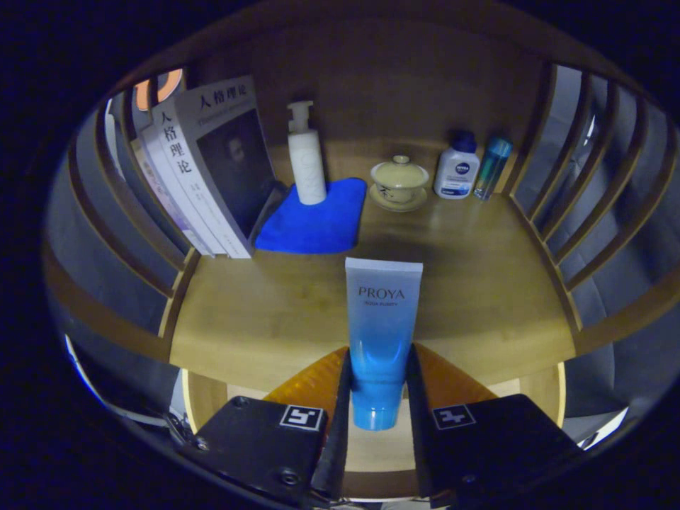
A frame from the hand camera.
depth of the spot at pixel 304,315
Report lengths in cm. 23.3 cm
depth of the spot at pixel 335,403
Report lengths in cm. 7.4 cm
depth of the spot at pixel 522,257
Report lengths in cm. 23.8 cm
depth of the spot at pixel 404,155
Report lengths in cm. 30.6 cm
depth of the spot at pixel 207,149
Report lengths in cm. 17.9 cm
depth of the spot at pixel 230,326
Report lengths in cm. 23.2 cm
